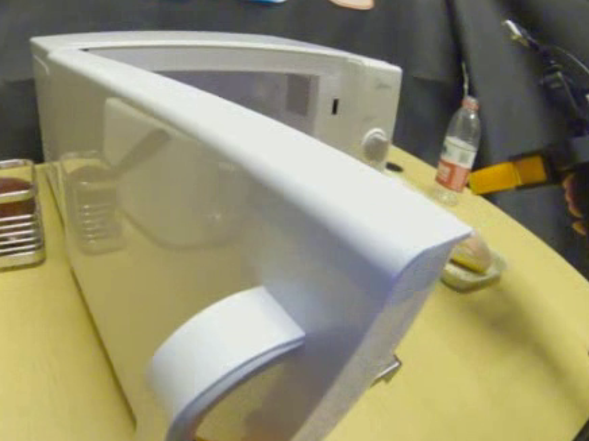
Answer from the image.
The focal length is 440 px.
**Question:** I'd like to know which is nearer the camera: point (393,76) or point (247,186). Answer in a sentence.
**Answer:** The closer one is point (247,186).

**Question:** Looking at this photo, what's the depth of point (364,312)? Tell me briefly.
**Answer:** Roughly 9.3 cm.

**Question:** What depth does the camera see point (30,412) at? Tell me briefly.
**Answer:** Roughly 24.5 cm from the viewpoint.

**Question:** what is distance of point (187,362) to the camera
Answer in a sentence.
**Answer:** It's about 9.9 cm away.

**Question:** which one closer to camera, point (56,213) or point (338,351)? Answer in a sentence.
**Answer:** The closer one is point (338,351).

